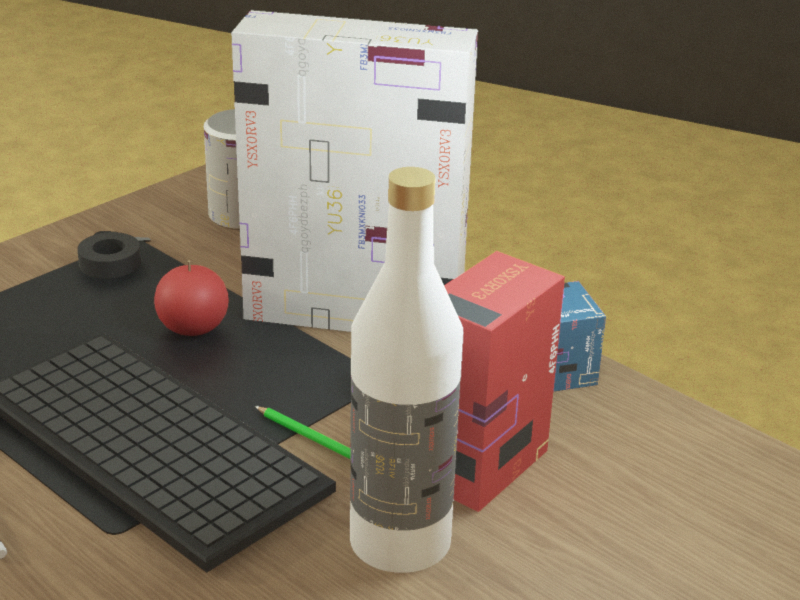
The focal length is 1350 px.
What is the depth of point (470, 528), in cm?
102.8
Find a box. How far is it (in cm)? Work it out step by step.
Pixel: (504, 372)
Endpoints: (481, 509), (507, 255)
Apparent span = √((507 - 481)² + (509 - 255)²) = 255 px
True span ≈ 19.8 cm
Depth = focal length × true span / apparent span = 1350 × 19.8 / 255 = 104.8 cm
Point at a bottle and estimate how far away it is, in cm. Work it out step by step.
Pixel: (405, 394)
Endpoints: (351, 369), (460, 370)
Apparent span = √((460 - 351)² + (370 - 369)²) = 109 px
True span ≈ 7.4 cm
Depth = focal length × true span / apparent span = 1350 × 7.4 / 109 = 91.7 cm
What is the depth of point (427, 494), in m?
0.952
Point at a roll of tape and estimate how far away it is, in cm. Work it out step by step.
Pixel: (109, 255)
Endpoints: (78, 255), (139, 255)
Apparent span = 139 - 78 = 61 px
True span ≈ 5.9 cm
Depth = focal length × true span / apparent span = 1350 × 5.9 / 61 = 130.6 cm
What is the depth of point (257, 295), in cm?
125.5
